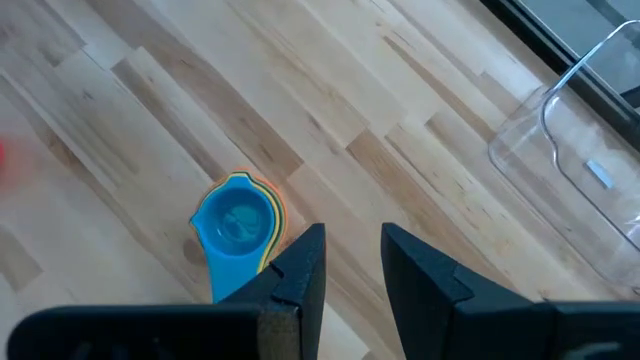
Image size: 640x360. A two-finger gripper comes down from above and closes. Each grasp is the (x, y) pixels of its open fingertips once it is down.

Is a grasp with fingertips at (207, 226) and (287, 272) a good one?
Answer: No

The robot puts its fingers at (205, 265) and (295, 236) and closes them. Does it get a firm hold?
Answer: Yes

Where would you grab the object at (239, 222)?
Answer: [[190, 235], [280, 258]]

